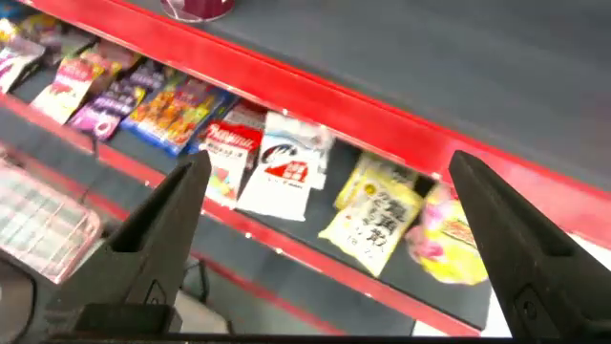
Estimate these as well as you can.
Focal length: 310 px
Tell which is farther away: pixel (x=313, y=70) or pixel (x=215, y=183). Tell me briefly. Answer: For pixel (x=313, y=70) versus pixel (x=215, y=183), the deeper object is pixel (x=215, y=183).
which is deeper pixel (x=234, y=307) or pixel (x=24, y=140)
Tell me briefly. Answer: Between pixel (x=234, y=307) and pixel (x=24, y=140), the object deeper in the scene is pixel (x=24, y=140).
farther from camera: pixel (x=141, y=161) than pixel (x=516, y=294)? True or false? Answer: true
Tell me how far it is between pixel (x=24, y=140) and pixel (x=313, y=70). Tell me briefly. Answer: Pixel (x=24, y=140) and pixel (x=313, y=70) are 140.8 centimeters apart.
Next, the distance between pixel (x=486, y=51) and pixel (x=141, y=161). Tell me briefly. Answer: Measured point to point, pixel (x=486, y=51) and pixel (x=141, y=161) are 65.4 centimeters apart.
Report the depth value at pixel (x=486, y=51). Tell me briefly. Answer: From the lens, pixel (x=486, y=51) is about 28.0 centimeters away.
Tell me how far it is between pixel (x=516, y=294) and pixel (x=215, y=183). Tell me briefly. Answer: The actual distance between pixel (x=516, y=294) and pixel (x=215, y=183) is close to 61.1 centimeters.
